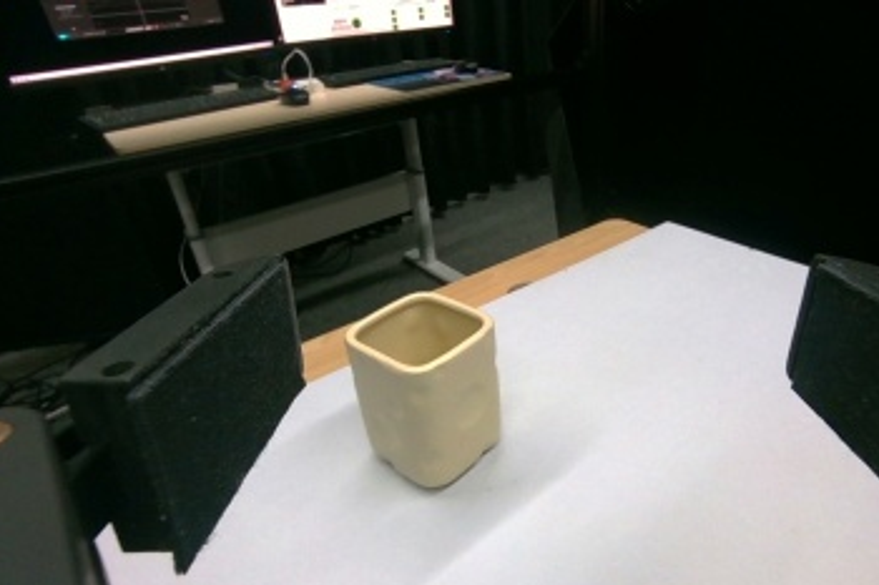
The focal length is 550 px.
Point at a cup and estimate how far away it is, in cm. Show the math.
Pixel: (420, 345)
Opposite edges: (417, 295), (433, 485)
Apparent size = sqrt((433 - 417)^2 + (485 - 295)^2) = 191 px
Physical size: about 13.4 cm
Distance from the camera = focal length * physical size / apparent size = 550 * 13.4 / 191 = 38.6 cm
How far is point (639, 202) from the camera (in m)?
1.545
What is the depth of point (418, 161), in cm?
193.8
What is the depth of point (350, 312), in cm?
188.8
